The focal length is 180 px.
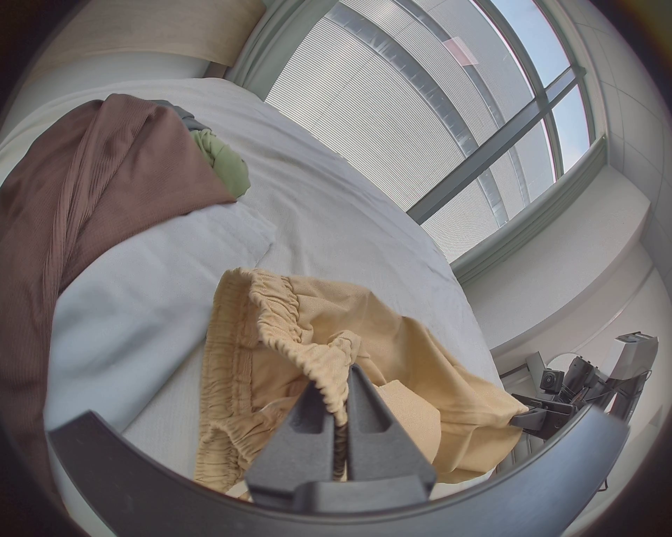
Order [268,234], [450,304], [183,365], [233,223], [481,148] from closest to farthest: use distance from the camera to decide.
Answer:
[183,365] → [233,223] → [268,234] → [450,304] → [481,148]

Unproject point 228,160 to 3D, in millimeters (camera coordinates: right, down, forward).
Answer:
(-137, -139, 190)

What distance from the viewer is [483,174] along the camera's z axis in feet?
3.49

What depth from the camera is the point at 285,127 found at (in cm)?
57.5

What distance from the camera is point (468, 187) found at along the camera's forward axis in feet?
3.79

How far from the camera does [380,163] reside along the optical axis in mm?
1114

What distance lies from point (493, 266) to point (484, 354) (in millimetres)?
1421

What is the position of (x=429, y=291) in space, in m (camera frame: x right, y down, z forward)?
(0.299, 0.072, 0.534)

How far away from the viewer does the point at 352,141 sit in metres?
1.00

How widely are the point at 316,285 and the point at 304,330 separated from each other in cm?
3.4

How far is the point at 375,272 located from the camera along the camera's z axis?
365 mm

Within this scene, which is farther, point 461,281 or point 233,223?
point 461,281

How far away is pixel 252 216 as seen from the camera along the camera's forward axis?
200mm

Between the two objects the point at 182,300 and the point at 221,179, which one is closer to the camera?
the point at 182,300

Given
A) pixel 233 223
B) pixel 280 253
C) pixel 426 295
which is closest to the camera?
pixel 233 223

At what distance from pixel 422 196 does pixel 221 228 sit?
1.52 meters

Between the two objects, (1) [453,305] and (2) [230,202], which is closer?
(2) [230,202]

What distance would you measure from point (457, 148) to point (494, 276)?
1.36 m

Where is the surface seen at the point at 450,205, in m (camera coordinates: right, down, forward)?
(0.935, -0.515, 1.276)

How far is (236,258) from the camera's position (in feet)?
0.51

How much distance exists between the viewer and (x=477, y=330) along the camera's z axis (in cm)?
79.4

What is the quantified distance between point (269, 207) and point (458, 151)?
1490mm

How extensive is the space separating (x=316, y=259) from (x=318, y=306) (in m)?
0.16
